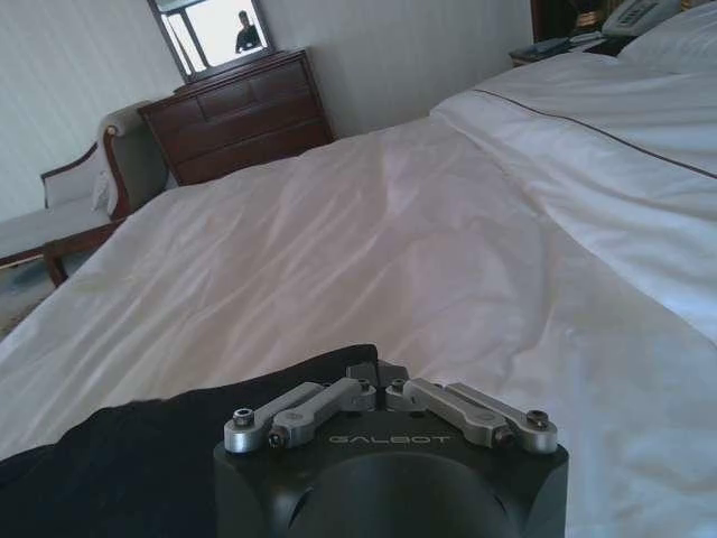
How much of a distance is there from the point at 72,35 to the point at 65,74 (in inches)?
10.53

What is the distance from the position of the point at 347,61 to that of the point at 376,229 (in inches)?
104.55

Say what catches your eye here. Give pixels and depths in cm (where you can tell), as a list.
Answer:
- black T-shirt (145, 447)
- duvet (371, 248): 76.7 cm
- dresser (241, 112): 278.2 cm

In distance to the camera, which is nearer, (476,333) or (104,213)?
(476,333)

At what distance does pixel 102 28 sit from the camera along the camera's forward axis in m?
2.895

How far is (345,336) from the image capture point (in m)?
0.589

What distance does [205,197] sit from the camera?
1.352 metres

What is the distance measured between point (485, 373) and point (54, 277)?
71.19 inches

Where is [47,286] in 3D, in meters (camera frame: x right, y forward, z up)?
(-2.093, 2.971, -0.096)

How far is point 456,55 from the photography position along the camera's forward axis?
121.09 inches

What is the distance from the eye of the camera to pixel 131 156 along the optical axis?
2.794m

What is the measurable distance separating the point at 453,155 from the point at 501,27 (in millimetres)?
2542

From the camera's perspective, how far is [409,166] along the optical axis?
40.64 inches

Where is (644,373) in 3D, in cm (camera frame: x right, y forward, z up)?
(27.0, 40.4, -9.4)

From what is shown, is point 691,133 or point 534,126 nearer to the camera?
point 691,133

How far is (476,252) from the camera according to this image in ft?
2.163

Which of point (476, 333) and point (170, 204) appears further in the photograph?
point (170, 204)

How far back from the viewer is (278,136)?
2.861m
